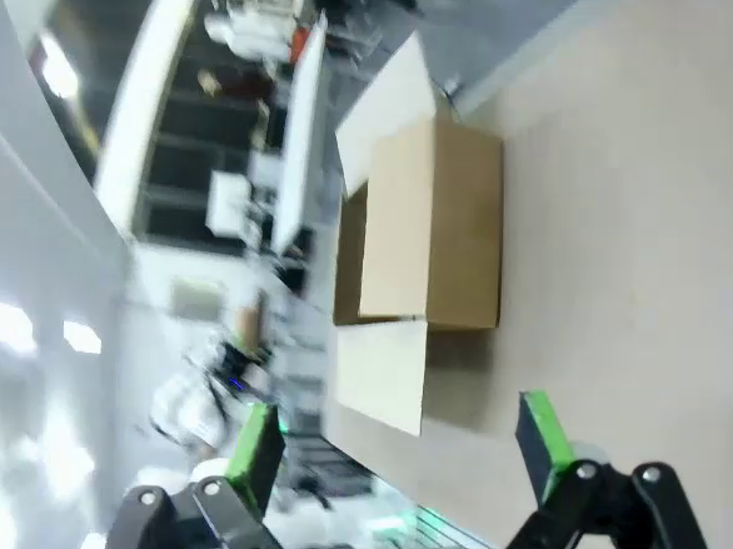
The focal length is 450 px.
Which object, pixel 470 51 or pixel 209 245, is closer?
pixel 470 51

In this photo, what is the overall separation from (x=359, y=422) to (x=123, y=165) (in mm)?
5811

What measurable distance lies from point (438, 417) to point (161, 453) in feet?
20.54

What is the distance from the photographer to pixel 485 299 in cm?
52.4

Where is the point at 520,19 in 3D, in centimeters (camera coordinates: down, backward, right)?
(-124.4, -186.9, 74.3)

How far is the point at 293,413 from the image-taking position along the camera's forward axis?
7.499 ft

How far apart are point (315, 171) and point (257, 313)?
94.8 centimetres

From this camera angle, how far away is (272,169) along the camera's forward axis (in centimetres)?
522.1

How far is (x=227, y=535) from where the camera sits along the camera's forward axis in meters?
0.08

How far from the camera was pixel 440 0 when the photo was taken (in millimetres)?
2686

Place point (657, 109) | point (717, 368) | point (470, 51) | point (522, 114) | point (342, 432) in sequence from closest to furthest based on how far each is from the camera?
point (717, 368), point (657, 109), point (522, 114), point (342, 432), point (470, 51)

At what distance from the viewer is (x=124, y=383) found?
5800 millimetres

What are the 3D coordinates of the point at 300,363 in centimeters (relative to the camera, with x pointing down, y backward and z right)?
(72.3, -362.2, -53.8)

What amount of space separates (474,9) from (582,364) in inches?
99.15

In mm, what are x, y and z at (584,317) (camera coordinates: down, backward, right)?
(40, -396, 208)

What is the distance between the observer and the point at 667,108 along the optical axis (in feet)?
1.04

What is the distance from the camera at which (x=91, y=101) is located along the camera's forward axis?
5.07 metres

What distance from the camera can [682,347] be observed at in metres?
0.29

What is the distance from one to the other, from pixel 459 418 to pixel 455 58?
7.855ft

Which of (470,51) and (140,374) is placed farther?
(140,374)

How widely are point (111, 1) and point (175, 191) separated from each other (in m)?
3.02

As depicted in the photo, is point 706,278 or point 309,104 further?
point 309,104

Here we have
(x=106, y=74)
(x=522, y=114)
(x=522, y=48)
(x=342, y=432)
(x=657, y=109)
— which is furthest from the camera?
(x=106, y=74)
